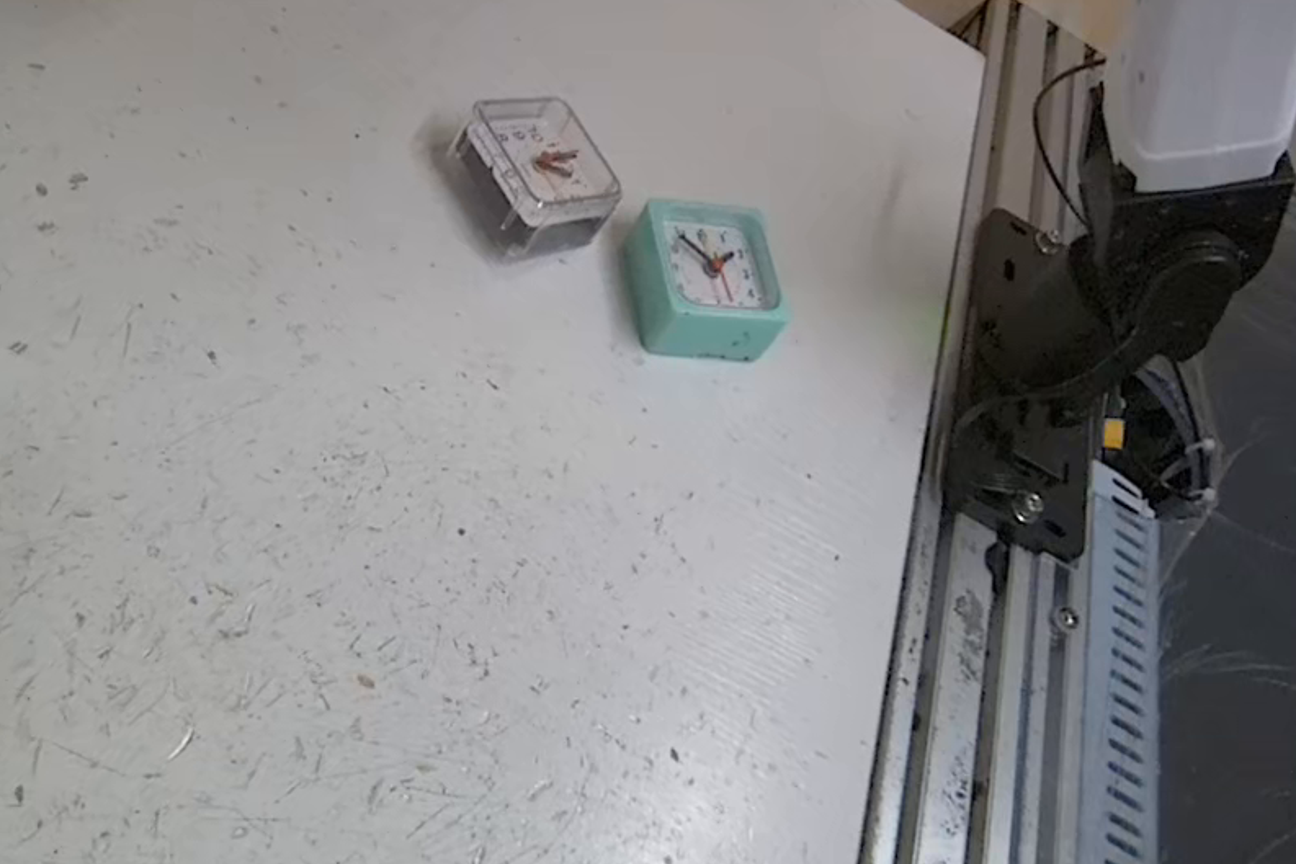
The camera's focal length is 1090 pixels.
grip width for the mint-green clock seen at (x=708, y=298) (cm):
6.9
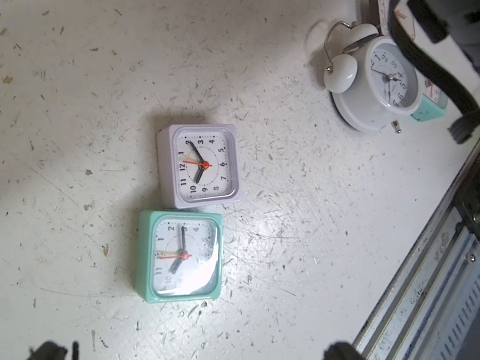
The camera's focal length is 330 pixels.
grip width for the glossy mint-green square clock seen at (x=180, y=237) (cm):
6.2
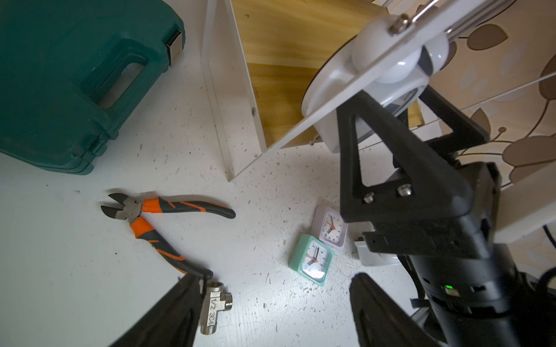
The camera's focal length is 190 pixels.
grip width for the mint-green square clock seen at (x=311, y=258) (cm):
6.5
